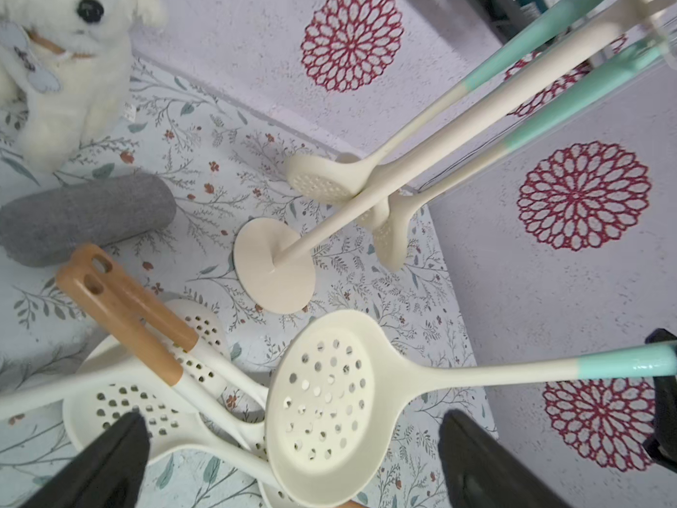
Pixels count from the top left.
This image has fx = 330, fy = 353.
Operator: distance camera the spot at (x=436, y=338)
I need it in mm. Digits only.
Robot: 654
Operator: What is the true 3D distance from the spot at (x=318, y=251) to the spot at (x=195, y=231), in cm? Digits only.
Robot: 19.9
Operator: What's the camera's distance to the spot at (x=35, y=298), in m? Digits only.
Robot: 0.263
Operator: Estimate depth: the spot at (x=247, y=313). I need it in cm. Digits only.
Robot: 40.1
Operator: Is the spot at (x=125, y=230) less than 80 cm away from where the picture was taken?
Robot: yes
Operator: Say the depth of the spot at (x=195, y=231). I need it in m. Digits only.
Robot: 0.394
